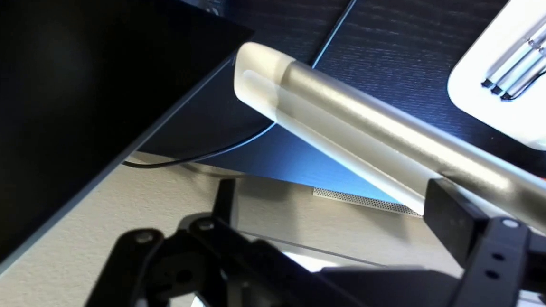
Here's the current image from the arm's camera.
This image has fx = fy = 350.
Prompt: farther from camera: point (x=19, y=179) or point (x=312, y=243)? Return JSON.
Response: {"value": "point (x=312, y=243)"}

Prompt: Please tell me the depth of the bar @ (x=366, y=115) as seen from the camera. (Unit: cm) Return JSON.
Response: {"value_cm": 16.8}

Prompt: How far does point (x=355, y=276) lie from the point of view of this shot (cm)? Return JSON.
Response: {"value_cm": 9.5}

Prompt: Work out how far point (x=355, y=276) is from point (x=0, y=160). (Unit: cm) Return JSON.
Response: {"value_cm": 16.0}

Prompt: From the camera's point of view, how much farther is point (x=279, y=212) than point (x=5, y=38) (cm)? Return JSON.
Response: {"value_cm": 41.6}

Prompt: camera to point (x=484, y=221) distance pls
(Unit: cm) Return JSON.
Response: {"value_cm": 12.7}

